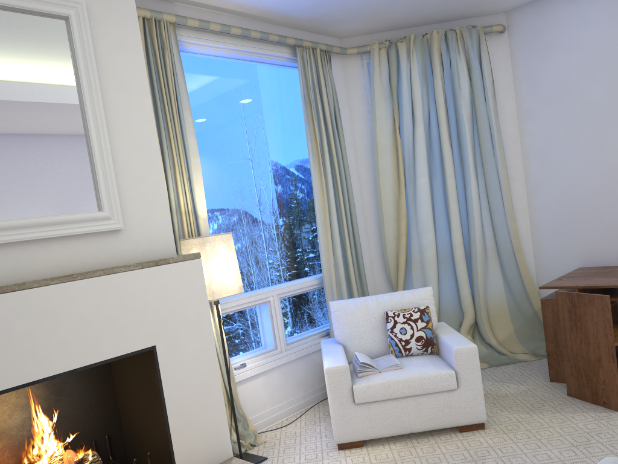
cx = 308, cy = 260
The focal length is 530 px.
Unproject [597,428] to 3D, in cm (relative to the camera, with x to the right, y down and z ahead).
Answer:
(141, 82, 261)

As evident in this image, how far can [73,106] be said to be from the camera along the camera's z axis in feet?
7.03

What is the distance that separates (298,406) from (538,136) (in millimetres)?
2568

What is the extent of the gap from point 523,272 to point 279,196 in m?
1.91

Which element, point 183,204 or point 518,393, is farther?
point 518,393

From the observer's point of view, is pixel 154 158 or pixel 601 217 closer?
pixel 154 158

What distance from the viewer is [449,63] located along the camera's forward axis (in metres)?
3.87

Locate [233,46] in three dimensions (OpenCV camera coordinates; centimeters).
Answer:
(-45, -129, 322)

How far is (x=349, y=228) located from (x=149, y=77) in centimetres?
165

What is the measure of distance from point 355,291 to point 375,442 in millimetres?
1180

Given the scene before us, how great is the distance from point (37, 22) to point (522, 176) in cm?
329

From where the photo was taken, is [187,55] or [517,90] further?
[517,90]

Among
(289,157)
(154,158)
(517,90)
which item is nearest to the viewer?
(154,158)

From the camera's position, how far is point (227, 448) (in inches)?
97.3

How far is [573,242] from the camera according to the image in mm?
3825

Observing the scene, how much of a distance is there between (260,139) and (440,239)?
153cm

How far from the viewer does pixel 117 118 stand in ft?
7.48

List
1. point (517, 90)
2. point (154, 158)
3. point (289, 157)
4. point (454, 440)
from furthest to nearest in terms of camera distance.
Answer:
point (517, 90) > point (289, 157) > point (454, 440) > point (154, 158)

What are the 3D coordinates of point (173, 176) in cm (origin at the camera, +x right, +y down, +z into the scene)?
(-72, -45, 285)

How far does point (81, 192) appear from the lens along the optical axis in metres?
2.15

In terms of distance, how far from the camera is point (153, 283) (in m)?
2.25

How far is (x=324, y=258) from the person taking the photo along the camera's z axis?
3619mm

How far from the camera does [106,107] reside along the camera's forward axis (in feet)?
7.38
